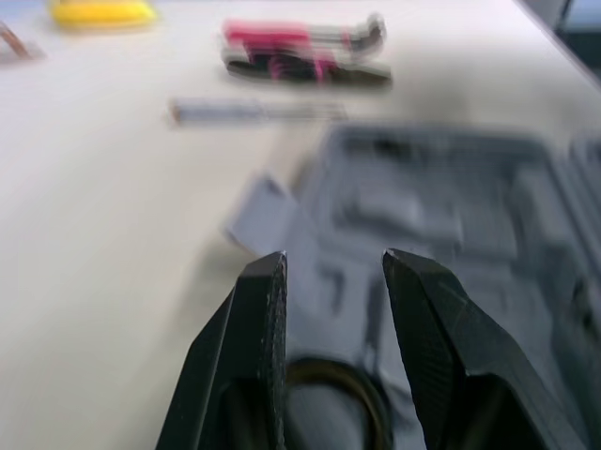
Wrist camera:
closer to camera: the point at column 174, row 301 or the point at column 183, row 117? The point at column 174, row 301.
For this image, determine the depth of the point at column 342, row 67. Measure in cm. 32.4 cm.
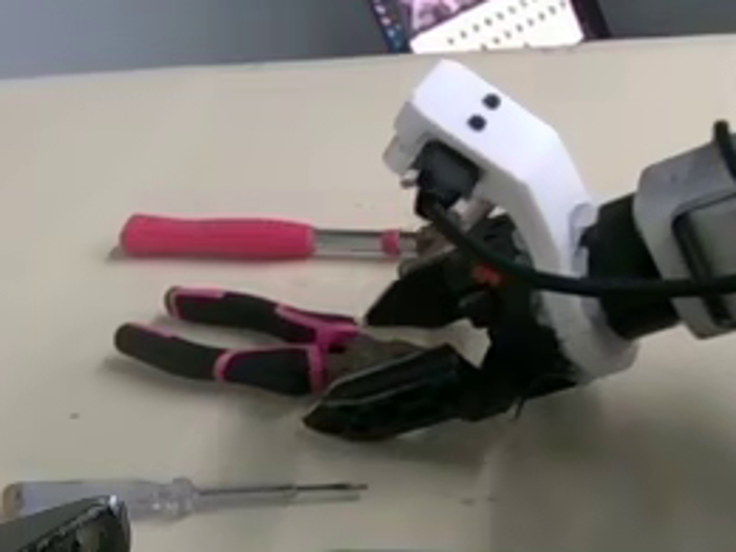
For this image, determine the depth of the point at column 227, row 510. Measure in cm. 37.6 cm.
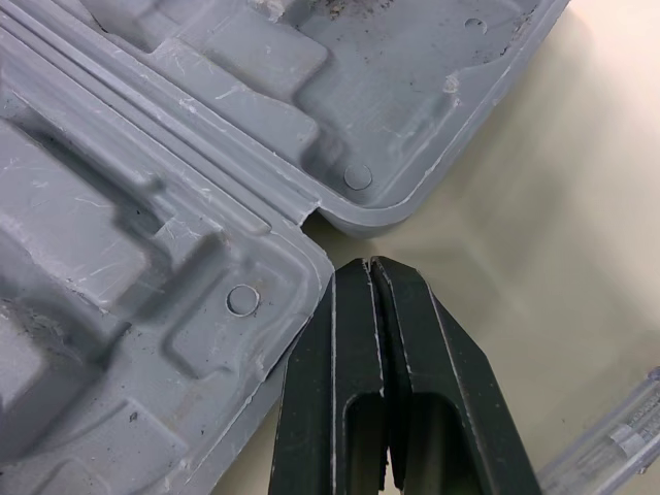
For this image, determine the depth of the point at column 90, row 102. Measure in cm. 9.7 cm.
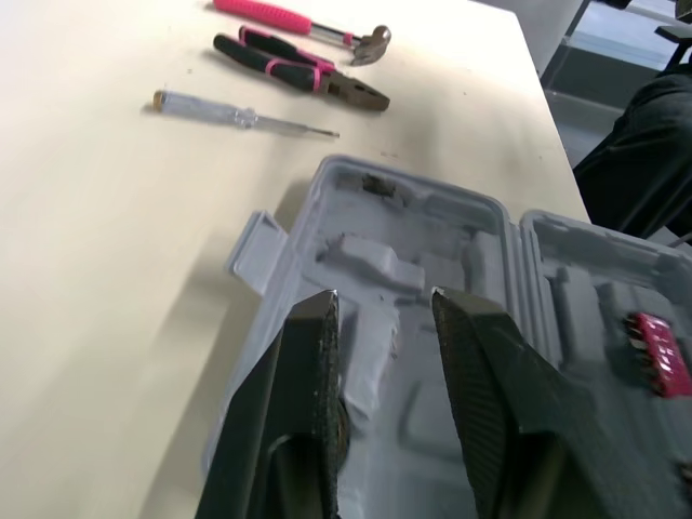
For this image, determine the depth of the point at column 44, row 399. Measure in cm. 16.1 cm.
